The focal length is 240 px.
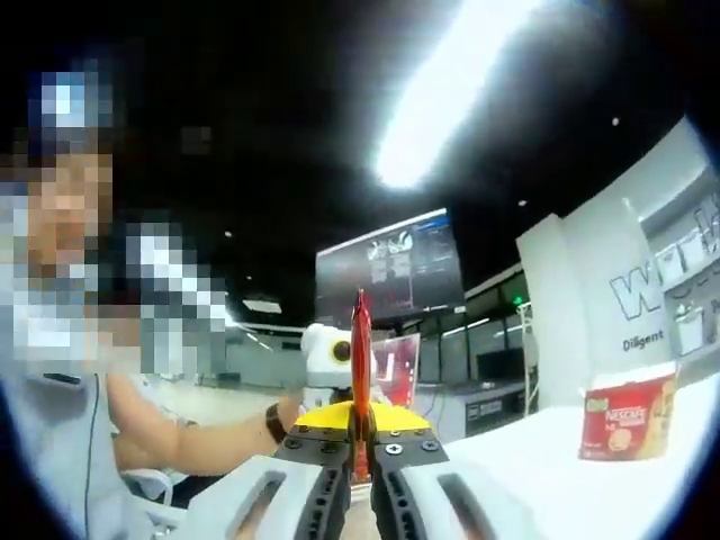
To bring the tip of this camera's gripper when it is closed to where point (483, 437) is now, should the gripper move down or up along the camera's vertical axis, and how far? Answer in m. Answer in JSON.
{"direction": "down", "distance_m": 0.453}

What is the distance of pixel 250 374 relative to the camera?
4.444 meters

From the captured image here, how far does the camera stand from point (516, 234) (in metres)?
2.536

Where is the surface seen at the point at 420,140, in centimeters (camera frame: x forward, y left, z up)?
(143.3, -42.1, 109.3)

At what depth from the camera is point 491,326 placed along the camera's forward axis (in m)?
3.618

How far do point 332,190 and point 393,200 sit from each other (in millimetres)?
634

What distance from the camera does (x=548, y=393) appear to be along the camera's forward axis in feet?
5.871

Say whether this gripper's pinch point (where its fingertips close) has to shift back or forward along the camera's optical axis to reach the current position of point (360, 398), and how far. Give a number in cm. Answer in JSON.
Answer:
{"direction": "back", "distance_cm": 3.0}

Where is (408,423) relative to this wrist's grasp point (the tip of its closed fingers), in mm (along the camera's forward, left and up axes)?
(-39, -9, -1)

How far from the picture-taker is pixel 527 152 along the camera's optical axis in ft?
4.920

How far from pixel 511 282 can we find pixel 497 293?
1.123ft

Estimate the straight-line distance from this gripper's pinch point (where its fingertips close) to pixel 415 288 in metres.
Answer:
0.625

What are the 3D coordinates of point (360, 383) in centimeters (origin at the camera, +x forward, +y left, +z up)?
(9.7, 0.1, -4.0)

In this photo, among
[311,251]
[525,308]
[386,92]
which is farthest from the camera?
[311,251]

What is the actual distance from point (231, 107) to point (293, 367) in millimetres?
4652

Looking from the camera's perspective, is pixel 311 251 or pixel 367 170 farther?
pixel 311 251

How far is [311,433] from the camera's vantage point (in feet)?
0.260

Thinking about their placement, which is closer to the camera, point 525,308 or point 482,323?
point 525,308

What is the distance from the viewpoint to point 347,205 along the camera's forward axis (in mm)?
2429

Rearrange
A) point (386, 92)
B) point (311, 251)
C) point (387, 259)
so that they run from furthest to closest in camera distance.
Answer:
point (311, 251) > point (386, 92) > point (387, 259)

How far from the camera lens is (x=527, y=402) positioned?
1.815 m

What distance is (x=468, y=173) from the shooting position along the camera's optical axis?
1.912 meters

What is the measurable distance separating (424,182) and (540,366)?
2325 mm

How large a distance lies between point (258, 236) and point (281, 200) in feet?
2.593

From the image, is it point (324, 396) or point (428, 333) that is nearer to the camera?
point (324, 396)

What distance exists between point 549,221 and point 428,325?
147.60 inches

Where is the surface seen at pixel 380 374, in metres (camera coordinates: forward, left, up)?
(0.804, -0.066, -0.294)
